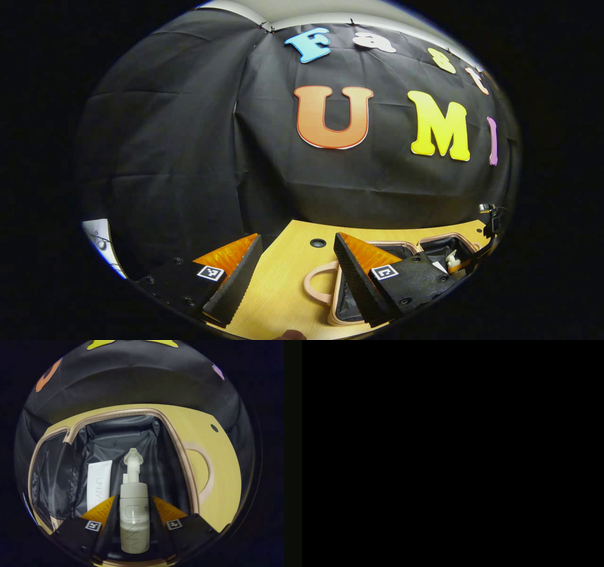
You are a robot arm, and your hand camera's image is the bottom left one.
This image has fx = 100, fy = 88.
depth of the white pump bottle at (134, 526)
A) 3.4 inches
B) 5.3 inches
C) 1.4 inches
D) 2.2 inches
A
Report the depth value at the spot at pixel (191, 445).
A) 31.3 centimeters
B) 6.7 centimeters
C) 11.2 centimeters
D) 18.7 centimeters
A
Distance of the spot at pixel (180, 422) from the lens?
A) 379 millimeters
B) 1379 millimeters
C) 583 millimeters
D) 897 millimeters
A
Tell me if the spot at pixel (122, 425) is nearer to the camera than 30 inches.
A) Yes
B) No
A
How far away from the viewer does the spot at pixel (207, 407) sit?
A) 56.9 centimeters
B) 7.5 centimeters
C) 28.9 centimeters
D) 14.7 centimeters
A
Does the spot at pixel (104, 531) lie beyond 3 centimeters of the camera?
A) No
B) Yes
B
